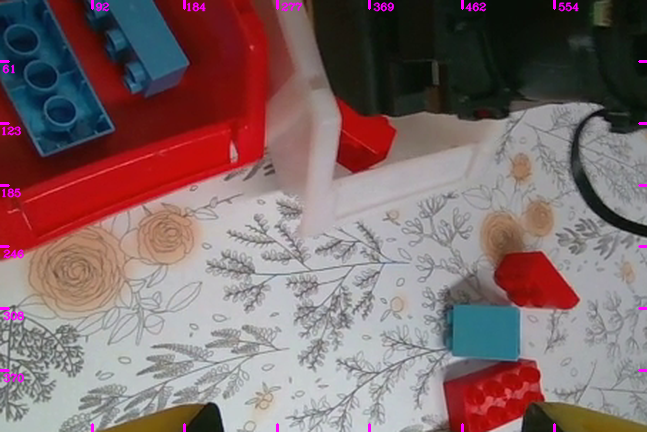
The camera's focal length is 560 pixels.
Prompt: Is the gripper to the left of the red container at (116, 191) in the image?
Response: No

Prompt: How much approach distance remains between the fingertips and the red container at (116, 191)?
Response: ~142 mm

